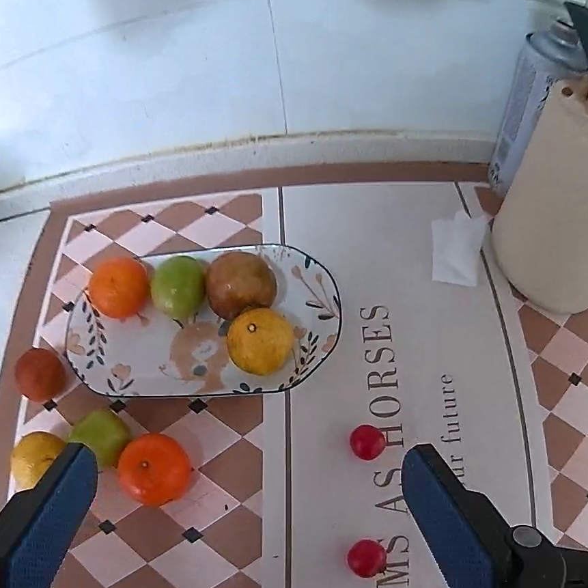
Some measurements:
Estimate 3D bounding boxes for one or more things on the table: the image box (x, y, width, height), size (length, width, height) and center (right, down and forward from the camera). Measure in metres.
- white tissue: [432, 210, 57, 77]; [0.074, 0.062, 0.035]; [0.179, -0.050, 0.429] m

